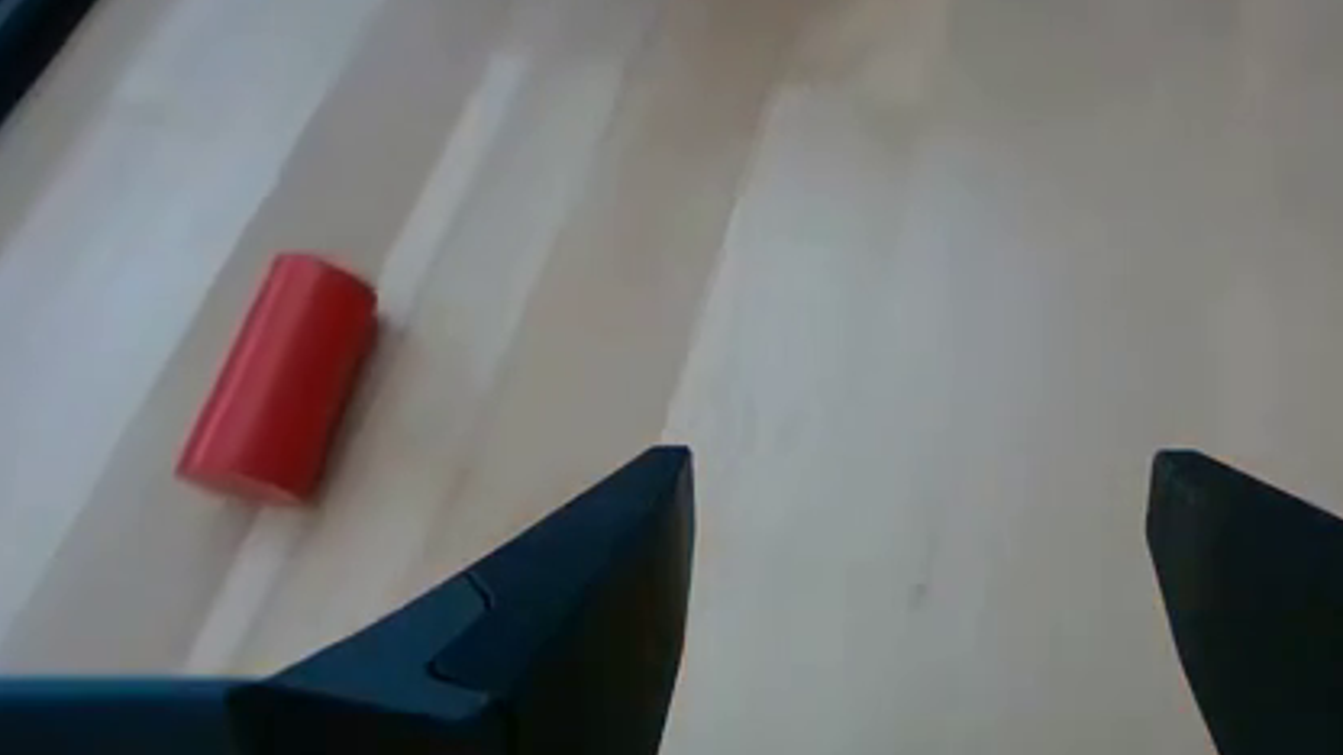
**Question:** How long is the red cylinder at its longest point?
**Answer:** Around 6.0 cm.

